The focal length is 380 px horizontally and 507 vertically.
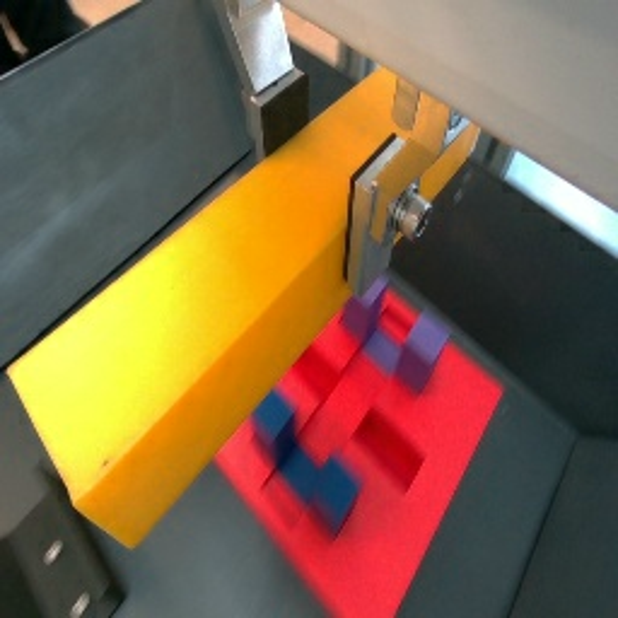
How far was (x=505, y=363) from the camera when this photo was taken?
0.44m

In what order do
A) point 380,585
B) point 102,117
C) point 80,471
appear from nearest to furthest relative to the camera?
point 80,471
point 380,585
point 102,117

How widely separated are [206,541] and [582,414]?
408 millimetres

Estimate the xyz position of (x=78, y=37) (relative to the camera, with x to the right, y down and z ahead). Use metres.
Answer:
(-0.291, -0.265, 0.484)

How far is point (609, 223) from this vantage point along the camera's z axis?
1.211ft

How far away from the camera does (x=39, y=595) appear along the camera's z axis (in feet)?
1.14

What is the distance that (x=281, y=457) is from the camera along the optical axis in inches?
13.68

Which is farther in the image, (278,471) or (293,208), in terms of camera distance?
(278,471)

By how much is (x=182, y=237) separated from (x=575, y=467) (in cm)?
44.0

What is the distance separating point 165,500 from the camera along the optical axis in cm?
12.1

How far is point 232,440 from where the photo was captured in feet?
1.18

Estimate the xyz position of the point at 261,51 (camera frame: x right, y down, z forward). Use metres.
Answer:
(-0.016, -0.076, 0.147)

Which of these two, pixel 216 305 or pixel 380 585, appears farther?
pixel 380 585

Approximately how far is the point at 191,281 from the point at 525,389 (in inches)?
17.33

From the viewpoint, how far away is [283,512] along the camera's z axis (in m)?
0.34

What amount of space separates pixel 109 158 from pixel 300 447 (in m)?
0.39

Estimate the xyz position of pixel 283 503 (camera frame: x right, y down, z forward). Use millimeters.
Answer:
(-17, 135, 347)

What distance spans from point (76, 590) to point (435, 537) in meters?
0.35

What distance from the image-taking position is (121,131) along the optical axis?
1.675 feet

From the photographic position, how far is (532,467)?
15.86 inches

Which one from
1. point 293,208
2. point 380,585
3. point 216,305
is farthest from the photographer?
point 380,585

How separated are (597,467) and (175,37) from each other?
25.80 inches

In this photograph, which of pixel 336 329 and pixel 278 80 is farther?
pixel 336 329
